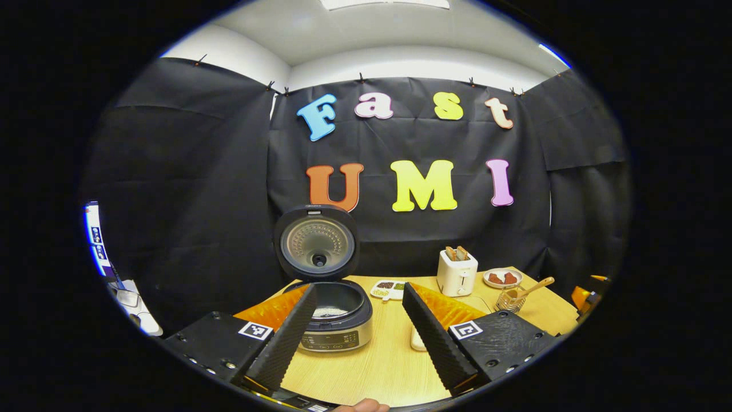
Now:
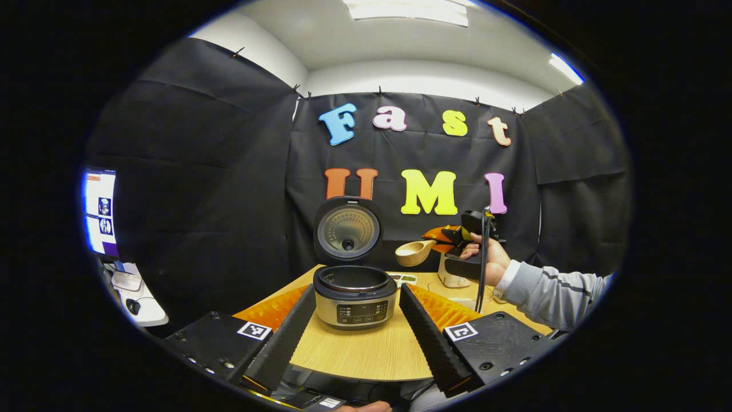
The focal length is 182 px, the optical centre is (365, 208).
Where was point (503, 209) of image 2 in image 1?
[509, 200]
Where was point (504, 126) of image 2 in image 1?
[504, 107]
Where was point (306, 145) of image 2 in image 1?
[286, 143]
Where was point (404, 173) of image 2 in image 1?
[393, 165]
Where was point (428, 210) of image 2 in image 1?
[423, 206]
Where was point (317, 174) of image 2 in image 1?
[299, 174]
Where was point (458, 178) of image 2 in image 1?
[456, 167]
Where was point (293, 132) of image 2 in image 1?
[270, 131]
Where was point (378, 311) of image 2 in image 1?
[347, 340]
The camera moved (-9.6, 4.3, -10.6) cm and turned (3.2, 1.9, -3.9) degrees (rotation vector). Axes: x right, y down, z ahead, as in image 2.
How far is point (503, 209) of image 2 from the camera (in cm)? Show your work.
In image 1: (509, 200)
Lens distortion: too large to triangulate
Depth ≈ 83.5 cm
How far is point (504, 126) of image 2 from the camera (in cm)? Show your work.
In image 1: (504, 107)
Lens distortion: too large to triangulate
Depth ≈ 83.2 cm
